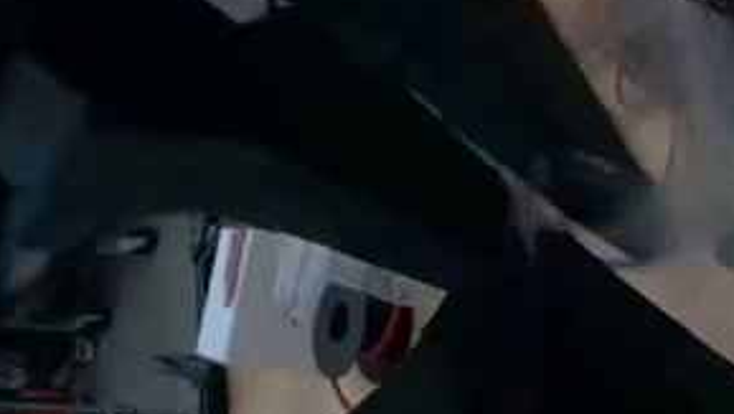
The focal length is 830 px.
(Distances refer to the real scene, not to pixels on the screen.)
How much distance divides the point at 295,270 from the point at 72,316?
3.631m

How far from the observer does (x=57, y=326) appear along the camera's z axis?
385.9 centimetres

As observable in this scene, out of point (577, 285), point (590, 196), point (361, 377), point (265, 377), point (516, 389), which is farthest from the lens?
point (265, 377)

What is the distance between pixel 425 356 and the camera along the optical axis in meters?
0.072

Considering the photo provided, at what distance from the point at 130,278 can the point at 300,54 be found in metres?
3.772

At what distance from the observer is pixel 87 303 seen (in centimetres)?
404.9

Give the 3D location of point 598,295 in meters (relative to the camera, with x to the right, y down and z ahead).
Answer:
(0.024, 0.009, 0.084)

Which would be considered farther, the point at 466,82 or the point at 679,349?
the point at 466,82

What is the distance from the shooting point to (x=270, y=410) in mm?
670

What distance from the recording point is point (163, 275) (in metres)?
3.376

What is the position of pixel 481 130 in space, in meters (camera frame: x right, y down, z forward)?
(0.015, -0.010, 0.107)

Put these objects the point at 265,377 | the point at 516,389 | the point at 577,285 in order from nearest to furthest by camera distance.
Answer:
the point at 516,389
the point at 577,285
the point at 265,377

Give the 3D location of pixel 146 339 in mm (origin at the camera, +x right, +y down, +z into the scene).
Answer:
(-840, 501, 3377)

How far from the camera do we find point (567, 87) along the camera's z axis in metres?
0.108

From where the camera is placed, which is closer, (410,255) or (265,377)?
(410,255)

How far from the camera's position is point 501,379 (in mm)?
67

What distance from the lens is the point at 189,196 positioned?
118mm

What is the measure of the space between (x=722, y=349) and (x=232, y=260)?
0.365m

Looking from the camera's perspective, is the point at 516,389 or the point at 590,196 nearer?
the point at 516,389

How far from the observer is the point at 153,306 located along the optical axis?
3384 millimetres

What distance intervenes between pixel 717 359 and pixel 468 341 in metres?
0.022

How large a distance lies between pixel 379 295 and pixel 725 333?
0.733 feet

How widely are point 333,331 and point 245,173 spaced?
425 millimetres
